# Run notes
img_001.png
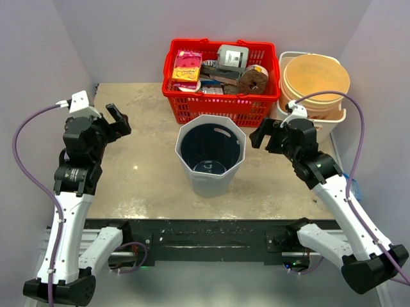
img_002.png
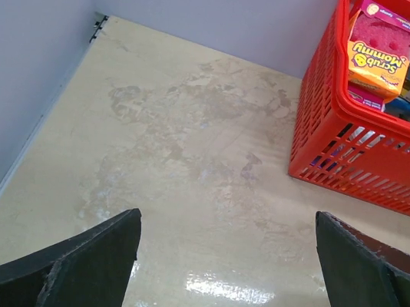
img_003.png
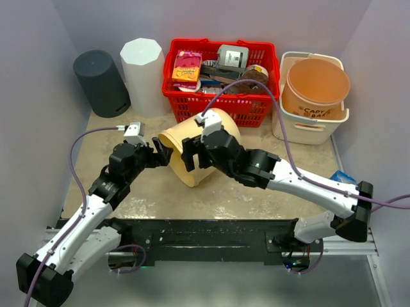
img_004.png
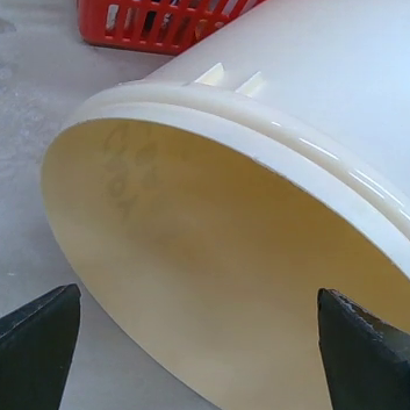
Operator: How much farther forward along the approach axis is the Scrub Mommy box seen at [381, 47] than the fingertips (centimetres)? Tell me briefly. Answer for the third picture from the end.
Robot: Approx. 36.0 centimeters.
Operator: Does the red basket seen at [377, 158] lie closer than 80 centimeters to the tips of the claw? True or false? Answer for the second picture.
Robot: true
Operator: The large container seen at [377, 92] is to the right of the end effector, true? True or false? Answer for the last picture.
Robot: true
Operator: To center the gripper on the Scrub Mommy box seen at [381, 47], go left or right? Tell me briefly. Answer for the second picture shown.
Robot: Confirmed: right.
